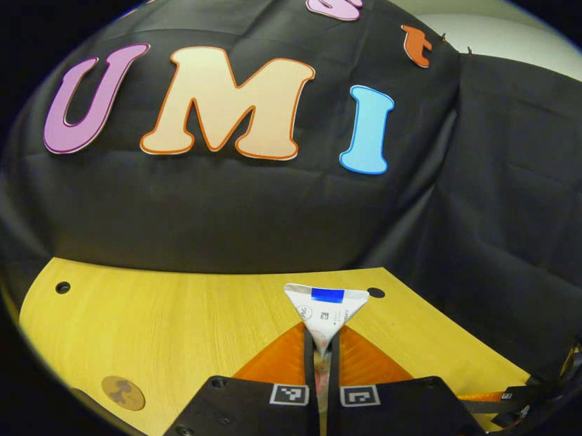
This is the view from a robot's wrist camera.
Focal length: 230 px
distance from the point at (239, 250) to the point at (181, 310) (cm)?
22.8 cm.
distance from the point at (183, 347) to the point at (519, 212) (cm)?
104.3 cm.
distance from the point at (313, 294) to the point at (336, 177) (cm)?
48.5 cm.
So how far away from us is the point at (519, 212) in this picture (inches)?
18.8 in.
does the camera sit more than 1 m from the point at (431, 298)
No.
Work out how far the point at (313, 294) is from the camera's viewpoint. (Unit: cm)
13.0 cm.
